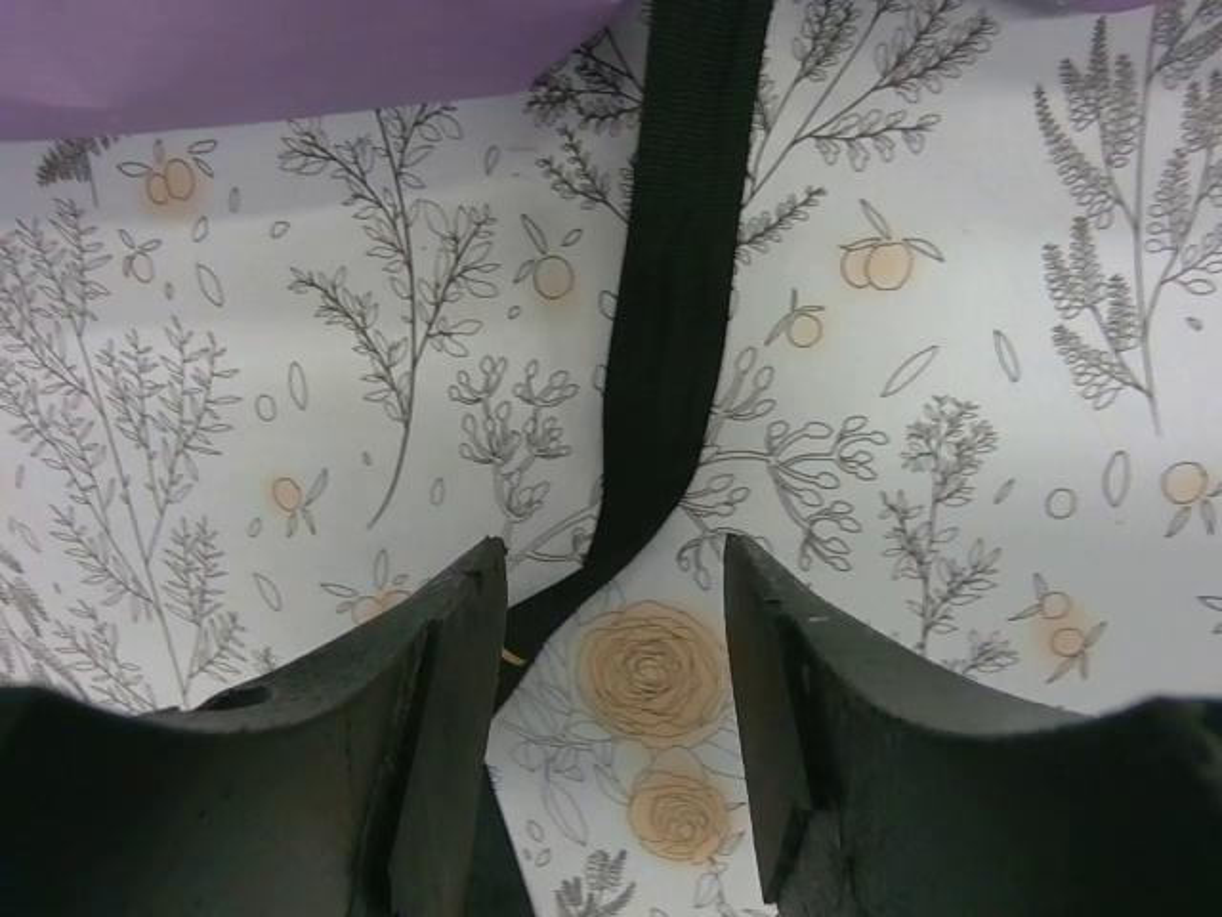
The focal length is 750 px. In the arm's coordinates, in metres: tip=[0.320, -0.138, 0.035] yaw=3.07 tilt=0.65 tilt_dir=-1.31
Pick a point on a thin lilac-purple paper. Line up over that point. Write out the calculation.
Thin lilac-purple paper: at (489, 52)
Spot straight below the gripper: (639, 520)
Offset right in the image ≈ -0.027 m
Offset up in the image ≈ 0.097 m
Image right, in the arm's axes = (cos(yaw), sin(yaw)) = (cos(3.07), sin(3.07)) = (-0.997, 0.072)
Image up, in the arm's axes = (-sin(yaw), cos(yaw)) = (-0.072, -0.997)
Move = offset right × image right + offset up × image up = -0.027 × (-0.997, 0.072) + 0.097 × (-0.072, -0.997) = (0.020, -0.099) m
Target = tip + move = (0.320, -0.138) + (0.020, -0.099) = (0.340, -0.237) m
Distance to move = √(0.020² + (-0.099)²) = 0.101 m
Lined up to begin with (within 0.02 m)? 0.101 ≥ 0.02, so no
